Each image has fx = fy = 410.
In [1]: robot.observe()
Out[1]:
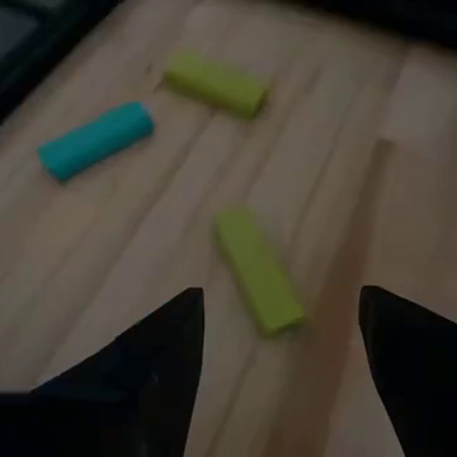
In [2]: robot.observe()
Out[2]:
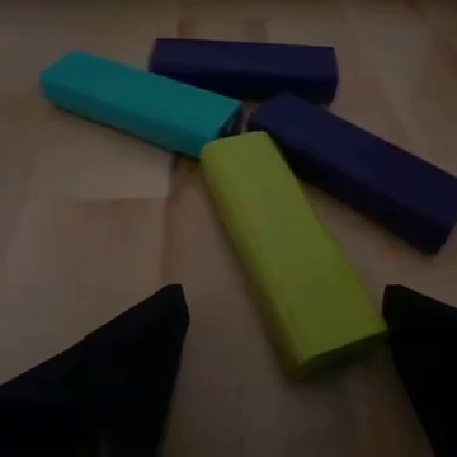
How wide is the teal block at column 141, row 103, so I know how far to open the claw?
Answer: 2.4 centimetres
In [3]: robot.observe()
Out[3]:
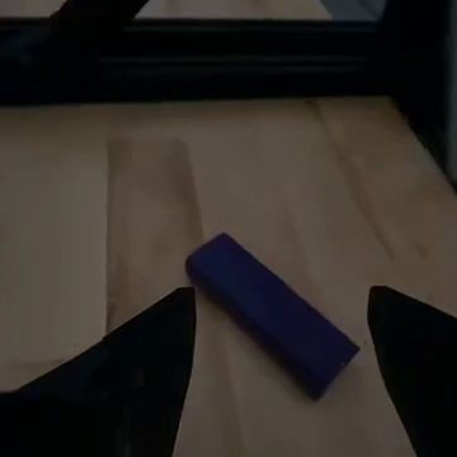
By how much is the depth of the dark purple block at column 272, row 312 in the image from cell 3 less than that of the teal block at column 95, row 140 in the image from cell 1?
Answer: 10.1 centimetres
